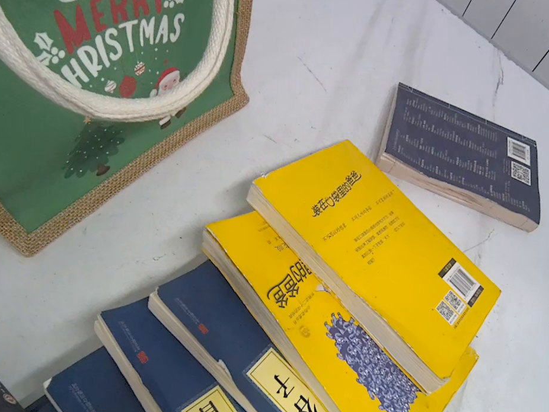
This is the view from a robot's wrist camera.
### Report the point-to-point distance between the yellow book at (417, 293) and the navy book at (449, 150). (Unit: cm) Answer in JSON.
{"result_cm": 19.4}

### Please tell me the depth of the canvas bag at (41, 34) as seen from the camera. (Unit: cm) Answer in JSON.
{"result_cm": 21.0}

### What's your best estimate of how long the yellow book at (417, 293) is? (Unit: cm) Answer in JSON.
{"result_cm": 20.8}

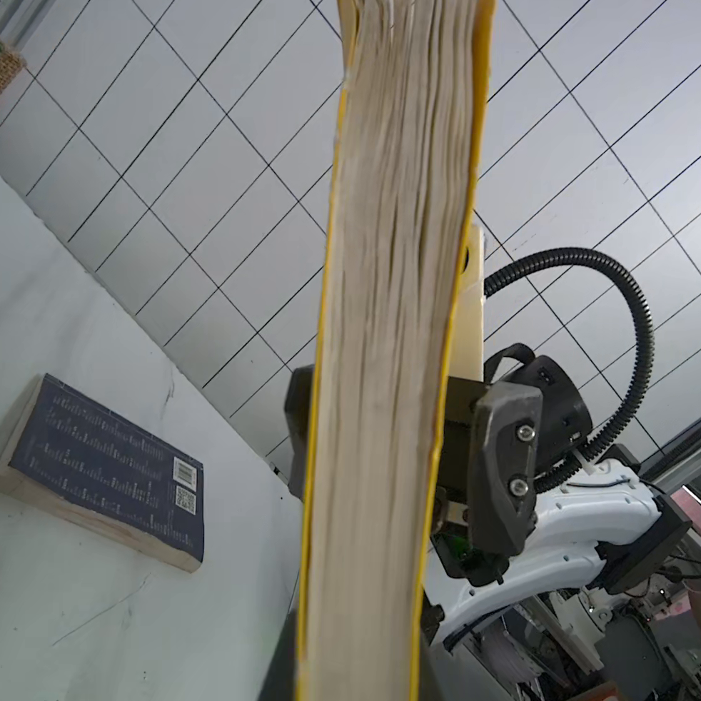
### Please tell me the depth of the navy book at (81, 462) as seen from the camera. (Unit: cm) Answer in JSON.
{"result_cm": 41.0}

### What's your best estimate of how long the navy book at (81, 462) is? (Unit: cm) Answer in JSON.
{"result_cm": 18.4}

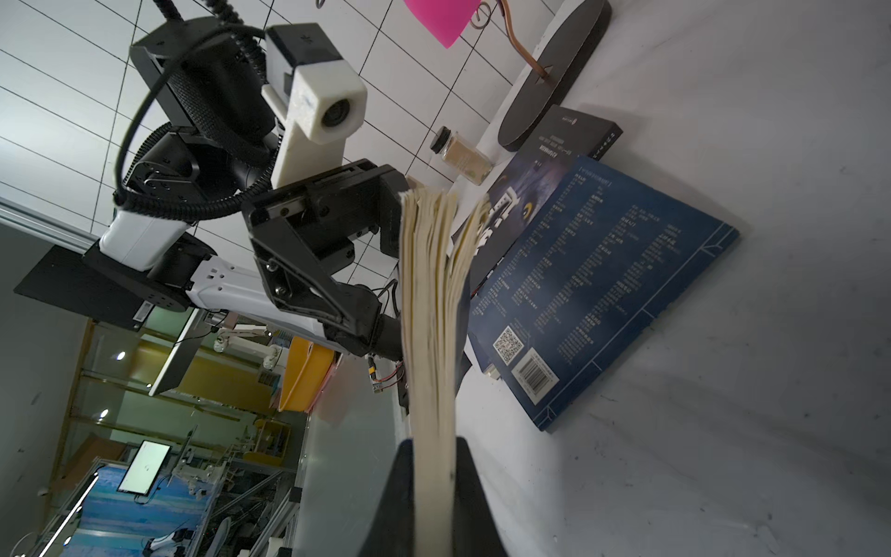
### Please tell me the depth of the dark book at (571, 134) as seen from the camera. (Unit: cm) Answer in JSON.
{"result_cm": 32.2}

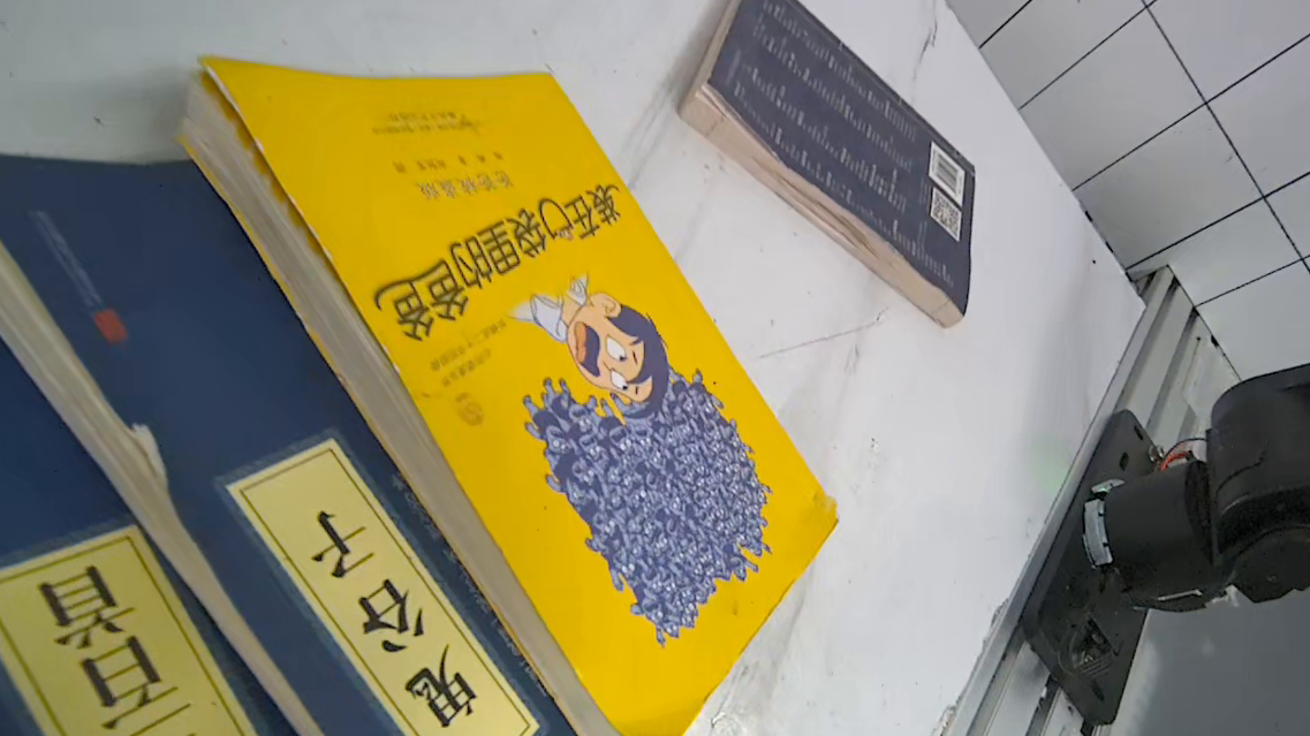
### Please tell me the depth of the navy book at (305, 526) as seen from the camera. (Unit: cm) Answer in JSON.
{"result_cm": 18.5}

